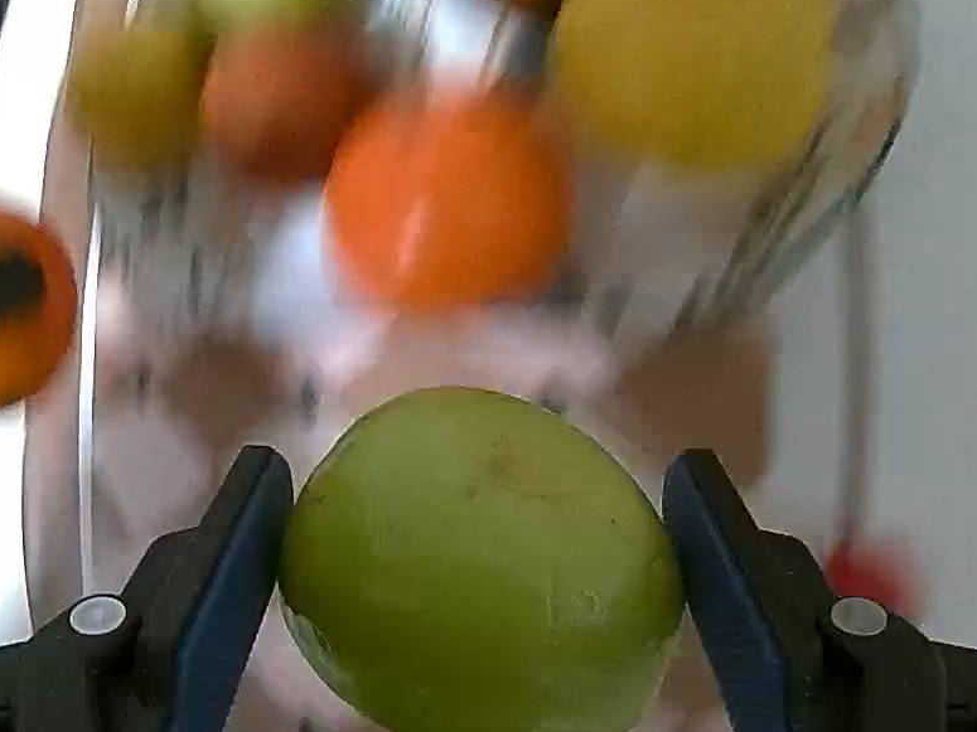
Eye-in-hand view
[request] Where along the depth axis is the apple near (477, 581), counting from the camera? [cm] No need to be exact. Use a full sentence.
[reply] Measured from the camera, the apple near (477, 581) is 9 cm away.
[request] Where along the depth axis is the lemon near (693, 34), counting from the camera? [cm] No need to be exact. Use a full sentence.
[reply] Measured from the camera, the lemon near (693, 34) is 14 cm away.
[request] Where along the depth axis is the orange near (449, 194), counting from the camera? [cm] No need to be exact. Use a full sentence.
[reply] Measured from the camera, the orange near (449, 194) is 16 cm away.
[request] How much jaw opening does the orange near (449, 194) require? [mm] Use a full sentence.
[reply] The estimated width of the orange near (449, 194) is 55 mm.
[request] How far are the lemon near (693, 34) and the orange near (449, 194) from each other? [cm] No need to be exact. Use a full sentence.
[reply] From the lemon near (693, 34) to the orange near (449, 194) it is 6 cm.
